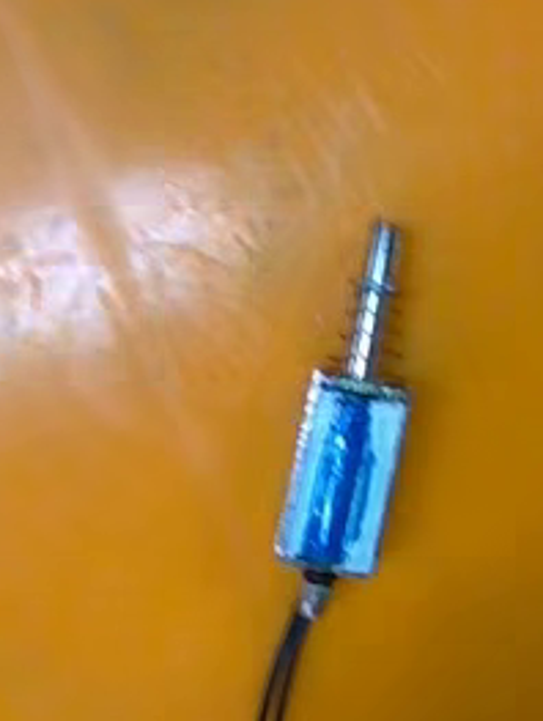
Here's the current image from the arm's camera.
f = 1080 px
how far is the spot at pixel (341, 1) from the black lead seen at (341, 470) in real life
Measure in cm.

7.1

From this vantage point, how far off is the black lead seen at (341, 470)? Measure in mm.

164

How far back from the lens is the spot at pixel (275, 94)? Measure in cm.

17.3

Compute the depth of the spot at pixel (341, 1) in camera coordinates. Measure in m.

0.172

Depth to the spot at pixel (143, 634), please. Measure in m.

0.180

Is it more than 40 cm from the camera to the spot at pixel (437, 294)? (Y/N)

N

